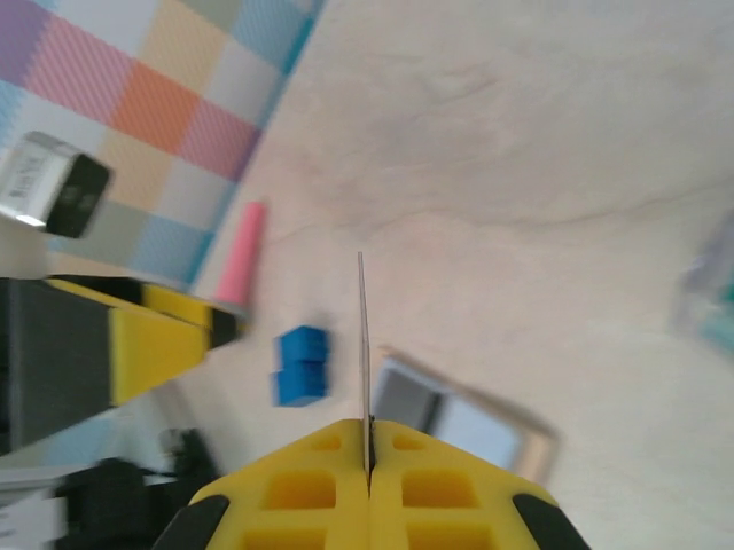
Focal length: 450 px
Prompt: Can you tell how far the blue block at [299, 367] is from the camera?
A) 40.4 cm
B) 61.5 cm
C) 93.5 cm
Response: A)

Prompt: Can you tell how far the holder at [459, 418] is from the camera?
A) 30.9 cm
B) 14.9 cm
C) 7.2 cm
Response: A)

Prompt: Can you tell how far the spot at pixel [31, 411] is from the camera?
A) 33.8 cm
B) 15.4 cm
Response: B)

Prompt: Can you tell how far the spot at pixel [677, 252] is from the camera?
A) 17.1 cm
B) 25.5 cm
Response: B)

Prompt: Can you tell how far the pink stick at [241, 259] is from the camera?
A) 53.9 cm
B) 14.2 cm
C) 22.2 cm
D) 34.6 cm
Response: A)

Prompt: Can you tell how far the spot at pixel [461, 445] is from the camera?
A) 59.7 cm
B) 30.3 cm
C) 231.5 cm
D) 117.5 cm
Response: B)

